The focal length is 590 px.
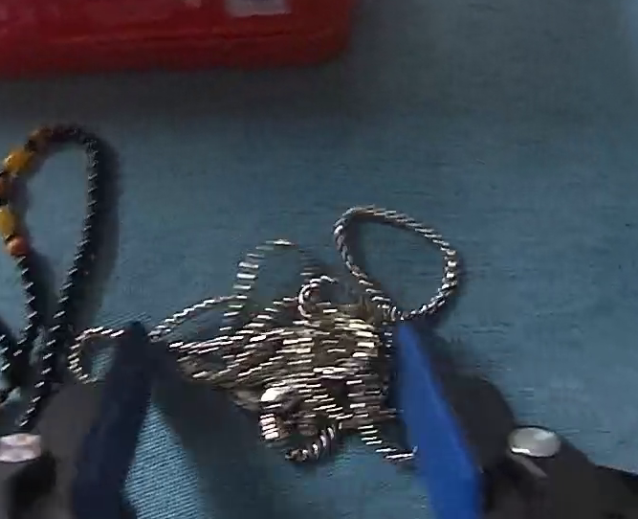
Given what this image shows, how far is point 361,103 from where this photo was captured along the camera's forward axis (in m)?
0.151

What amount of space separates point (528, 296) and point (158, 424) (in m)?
0.087

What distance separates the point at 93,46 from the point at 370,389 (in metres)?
0.118

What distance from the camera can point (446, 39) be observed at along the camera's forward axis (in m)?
0.158

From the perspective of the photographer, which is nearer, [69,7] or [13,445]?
[13,445]

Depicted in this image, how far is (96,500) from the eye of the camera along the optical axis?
0.253 feet

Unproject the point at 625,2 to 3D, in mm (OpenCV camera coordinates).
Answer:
(103, -80, 161)

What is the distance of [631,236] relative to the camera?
0.131 m

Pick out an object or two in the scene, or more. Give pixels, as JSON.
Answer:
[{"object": "tangled silver chain", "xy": [312, 362]}]

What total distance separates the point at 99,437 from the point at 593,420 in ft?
0.324

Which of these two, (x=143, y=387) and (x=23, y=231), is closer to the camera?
(x=143, y=387)

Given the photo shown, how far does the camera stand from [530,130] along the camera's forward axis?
0.473 feet

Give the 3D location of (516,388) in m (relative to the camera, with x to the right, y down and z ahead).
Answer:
(0.042, 0.028, 0.120)

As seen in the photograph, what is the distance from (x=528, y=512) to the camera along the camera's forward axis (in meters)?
0.072

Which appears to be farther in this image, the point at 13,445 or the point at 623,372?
the point at 623,372

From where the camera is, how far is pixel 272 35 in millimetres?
145

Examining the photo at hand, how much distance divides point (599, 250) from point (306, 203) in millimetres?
72

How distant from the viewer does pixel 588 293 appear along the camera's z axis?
12.7cm
